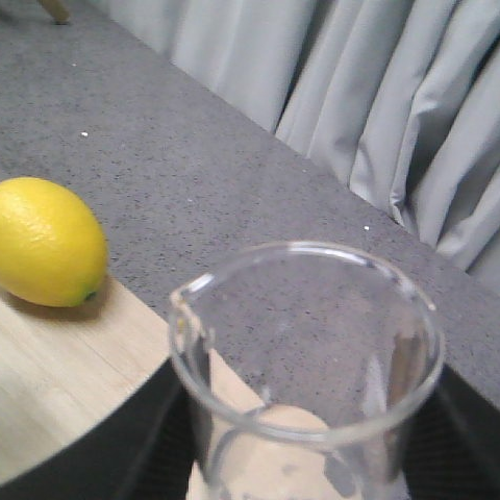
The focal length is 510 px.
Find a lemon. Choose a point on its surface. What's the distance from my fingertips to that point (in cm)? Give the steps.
Where the fingertips would meet: at (308, 377), depth ≈ 11.7 cm
Lemon: at (36, 239), depth ≈ 27.7 cm
Forward = object depth − fingertip depth = 27.7 − 11.7 = 16.0 cm
Right of the fingertips ≈ -14.5 cm
Down from the fingertips ≈ -3.2 cm
Straight-line distance = √(forward² + right² + down²) = √(16.0² + (-14.5)² + (-3.2)²) = 21.8 cm
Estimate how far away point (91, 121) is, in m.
0.52
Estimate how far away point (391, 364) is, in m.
0.11
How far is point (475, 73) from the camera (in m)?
0.49
